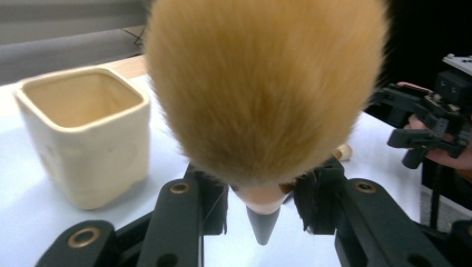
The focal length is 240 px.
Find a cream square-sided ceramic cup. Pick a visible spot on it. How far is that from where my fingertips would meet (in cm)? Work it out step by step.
Where the fingertips would meet: at (256, 149), depth ≈ 11.4 cm
Cream square-sided ceramic cup: at (86, 109), depth ≈ 24.9 cm
Ahead = object depth - fingertip depth = 24.9 - 11.4 = 13.5 cm
Right of the fingertips ≈ -16.5 cm
Down from the fingertips ≈ -3.2 cm
Straight-line distance = sqrt(ahead^2 + right^2 + down^2) = sqrt(13.5^2 + (-16.5)^2 + (-3.2)^2) = 21.6 cm
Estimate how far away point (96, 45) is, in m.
1.615
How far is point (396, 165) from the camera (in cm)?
42.6
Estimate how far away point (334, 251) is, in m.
0.270
